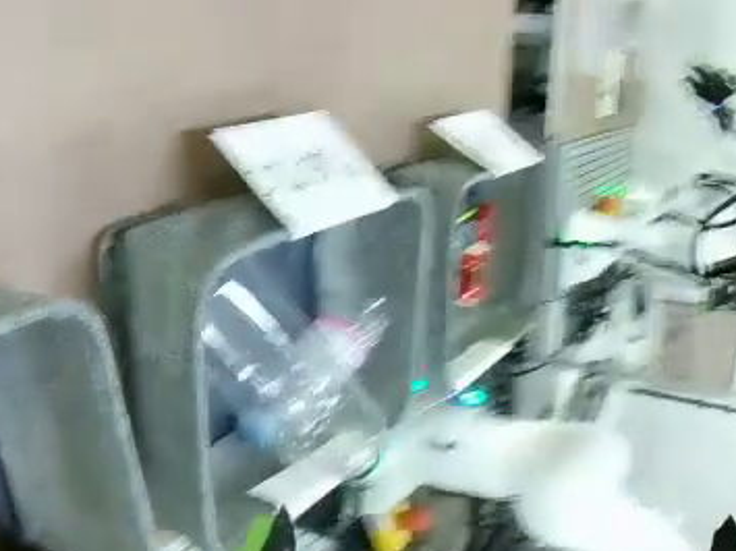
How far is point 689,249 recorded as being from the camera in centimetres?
196.4

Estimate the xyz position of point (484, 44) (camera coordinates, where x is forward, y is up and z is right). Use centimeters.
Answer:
(93.2, 29.9, 14.3)

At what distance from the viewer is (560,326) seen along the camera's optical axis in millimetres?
2080

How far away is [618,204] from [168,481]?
197.6 centimetres

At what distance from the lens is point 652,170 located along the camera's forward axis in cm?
303.9

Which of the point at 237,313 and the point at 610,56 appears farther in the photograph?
the point at 610,56

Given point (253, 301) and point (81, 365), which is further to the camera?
point (253, 301)

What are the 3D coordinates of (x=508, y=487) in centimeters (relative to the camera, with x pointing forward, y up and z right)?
(94.2, -27.7, 18.2)

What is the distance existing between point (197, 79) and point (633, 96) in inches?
88.64

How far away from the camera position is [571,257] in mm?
1966

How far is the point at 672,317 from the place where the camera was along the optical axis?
2.751 m

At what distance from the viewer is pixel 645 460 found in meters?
3.423

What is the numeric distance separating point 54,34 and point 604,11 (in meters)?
1.867

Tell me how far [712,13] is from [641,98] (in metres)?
0.816

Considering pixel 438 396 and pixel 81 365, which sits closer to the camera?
pixel 81 365

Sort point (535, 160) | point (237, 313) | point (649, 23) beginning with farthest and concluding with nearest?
1. point (649, 23)
2. point (535, 160)
3. point (237, 313)

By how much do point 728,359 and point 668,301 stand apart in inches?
13.07

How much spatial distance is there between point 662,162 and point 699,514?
1.753 metres

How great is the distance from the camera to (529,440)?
0.950m

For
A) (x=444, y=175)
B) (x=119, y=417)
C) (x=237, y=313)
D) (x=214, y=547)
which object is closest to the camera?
(x=119, y=417)

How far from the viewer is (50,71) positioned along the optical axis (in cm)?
41.3

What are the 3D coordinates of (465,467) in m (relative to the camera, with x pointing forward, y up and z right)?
(0.975, -0.255, 0.128)

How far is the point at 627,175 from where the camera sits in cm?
253.3
